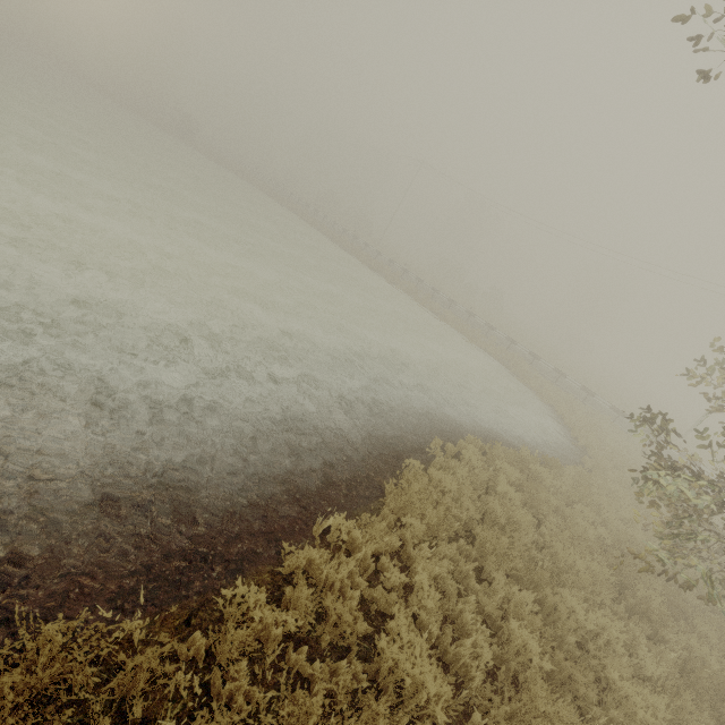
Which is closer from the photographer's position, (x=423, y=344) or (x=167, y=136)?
(x=423, y=344)

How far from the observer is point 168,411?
612 cm

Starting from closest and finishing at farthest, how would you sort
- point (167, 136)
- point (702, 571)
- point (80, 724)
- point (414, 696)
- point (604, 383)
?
1. point (80, 724)
2. point (414, 696)
3. point (702, 571)
4. point (604, 383)
5. point (167, 136)

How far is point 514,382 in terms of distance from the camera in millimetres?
20828

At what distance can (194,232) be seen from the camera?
16.9 m

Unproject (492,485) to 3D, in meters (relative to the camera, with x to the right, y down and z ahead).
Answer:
(3.04, 2.88, 8.50)

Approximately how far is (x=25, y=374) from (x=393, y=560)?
6.23 meters

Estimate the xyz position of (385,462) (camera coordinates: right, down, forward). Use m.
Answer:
(0.50, 2.14, 7.73)

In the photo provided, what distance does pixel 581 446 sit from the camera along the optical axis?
52.0 ft

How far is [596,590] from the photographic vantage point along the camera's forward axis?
6.75 meters

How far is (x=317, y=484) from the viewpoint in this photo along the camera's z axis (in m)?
6.23

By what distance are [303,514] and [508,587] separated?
3.38 metres

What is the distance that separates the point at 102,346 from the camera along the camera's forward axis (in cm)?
686

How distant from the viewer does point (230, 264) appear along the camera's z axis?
50.0 feet

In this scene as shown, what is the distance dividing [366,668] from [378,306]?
19.1 m

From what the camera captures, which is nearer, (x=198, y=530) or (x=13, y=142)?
(x=198, y=530)

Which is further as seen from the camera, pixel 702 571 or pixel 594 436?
pixel 594 436

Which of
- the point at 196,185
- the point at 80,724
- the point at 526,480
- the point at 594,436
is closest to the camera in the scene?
the point at 80,724

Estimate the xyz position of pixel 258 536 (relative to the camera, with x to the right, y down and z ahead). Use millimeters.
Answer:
(-1389, 2331, 4859)

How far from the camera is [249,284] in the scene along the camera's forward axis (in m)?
14.1
